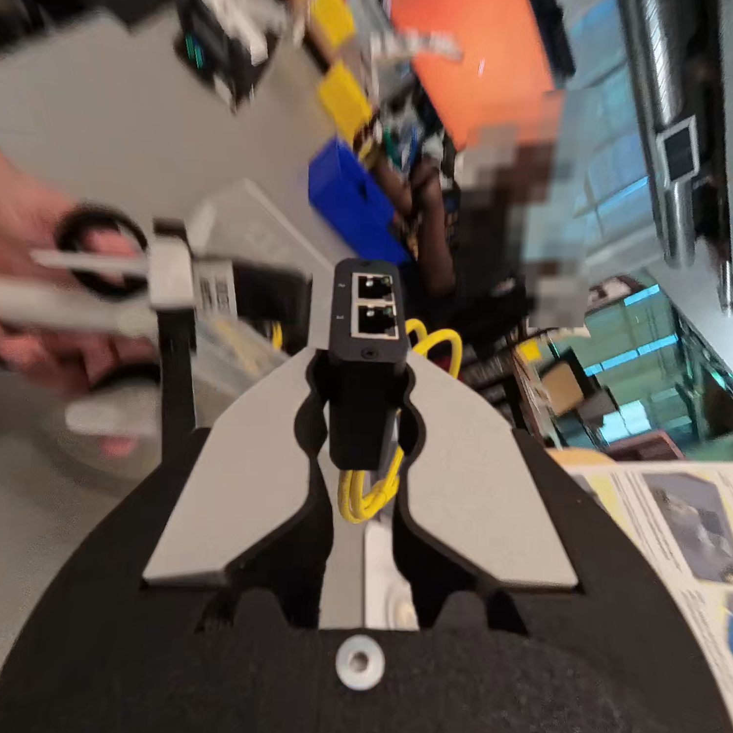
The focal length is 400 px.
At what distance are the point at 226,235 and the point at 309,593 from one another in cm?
42.4

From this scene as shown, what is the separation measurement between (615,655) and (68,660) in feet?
0.240

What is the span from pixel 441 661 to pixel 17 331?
0.266m

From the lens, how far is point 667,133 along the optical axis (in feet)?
13.770

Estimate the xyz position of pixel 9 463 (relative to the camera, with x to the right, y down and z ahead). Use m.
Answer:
(-0.229, 0.063, 0.248)

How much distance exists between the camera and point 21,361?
0.634 feet

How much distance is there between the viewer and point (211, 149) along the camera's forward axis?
2.087 ft

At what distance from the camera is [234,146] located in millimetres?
704

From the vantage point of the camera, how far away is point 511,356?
2837 millimetres

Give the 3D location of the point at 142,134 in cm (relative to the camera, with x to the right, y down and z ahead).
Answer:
(-28.0, -28.6, 50.7)

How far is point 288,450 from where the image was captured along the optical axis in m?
0.085

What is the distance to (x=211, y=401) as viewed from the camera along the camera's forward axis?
1.331 feet

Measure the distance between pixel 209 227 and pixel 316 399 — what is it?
0.440 metres

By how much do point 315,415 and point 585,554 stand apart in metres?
0.063

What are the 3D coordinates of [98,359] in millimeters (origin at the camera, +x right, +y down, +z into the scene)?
(-156, -3, 229)

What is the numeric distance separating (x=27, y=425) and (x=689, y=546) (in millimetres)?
610

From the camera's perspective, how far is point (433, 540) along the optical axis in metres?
0.066

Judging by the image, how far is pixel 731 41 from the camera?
2862 millimetres
